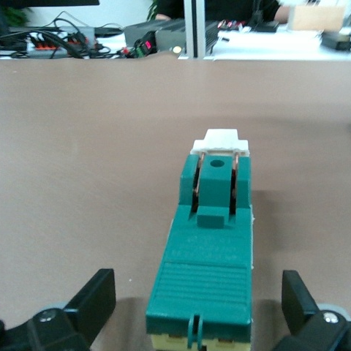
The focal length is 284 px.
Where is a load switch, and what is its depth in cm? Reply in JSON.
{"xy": [206, 263], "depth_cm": 13.2}
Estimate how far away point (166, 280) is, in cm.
12.6
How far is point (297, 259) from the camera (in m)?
0.174
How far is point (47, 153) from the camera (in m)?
0.289
